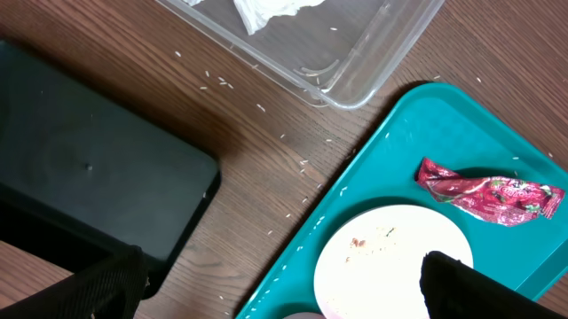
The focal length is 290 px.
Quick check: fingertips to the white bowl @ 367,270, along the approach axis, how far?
0.182 m
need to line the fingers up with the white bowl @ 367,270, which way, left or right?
Right
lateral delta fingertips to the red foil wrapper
Right by 0.235 m
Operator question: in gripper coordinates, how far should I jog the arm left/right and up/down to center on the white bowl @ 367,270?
Right by 0.100 m, down by 0.200 m
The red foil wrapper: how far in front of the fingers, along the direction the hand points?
0.183 m
